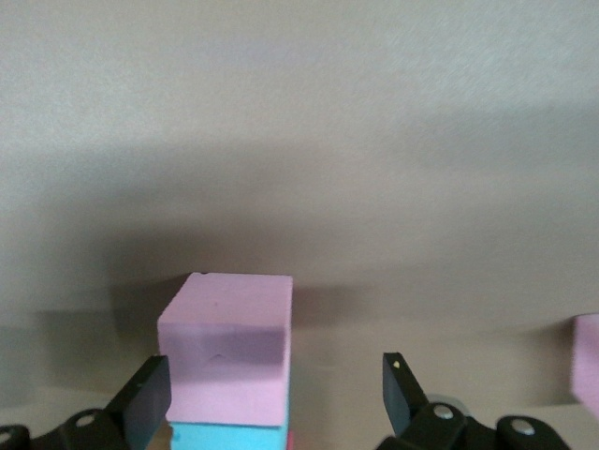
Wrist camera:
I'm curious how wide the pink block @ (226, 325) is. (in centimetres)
Roughly 6.1 cm
